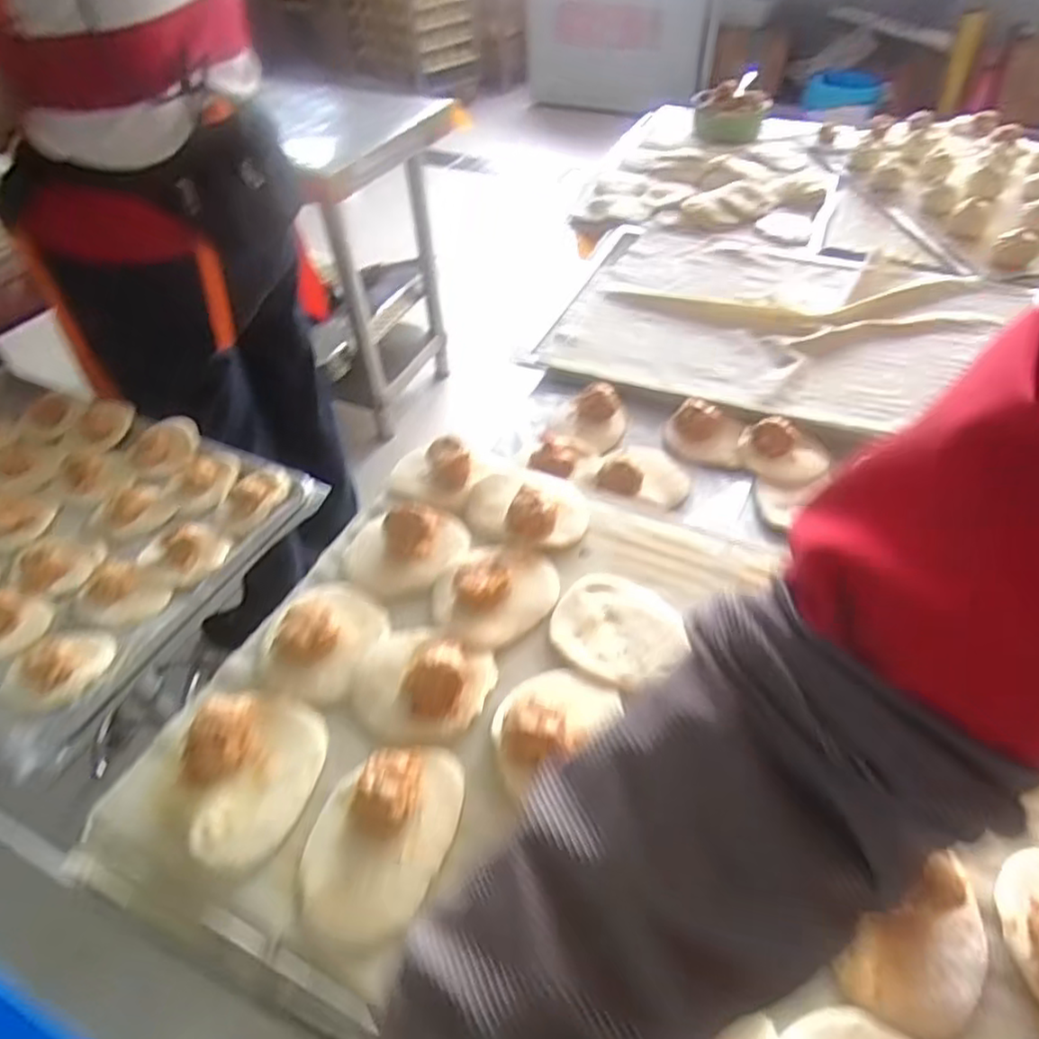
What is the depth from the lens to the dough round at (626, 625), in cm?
50.6
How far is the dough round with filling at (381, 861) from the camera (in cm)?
39.2
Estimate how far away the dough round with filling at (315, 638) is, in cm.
49.2
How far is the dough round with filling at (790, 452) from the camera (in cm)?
70.4
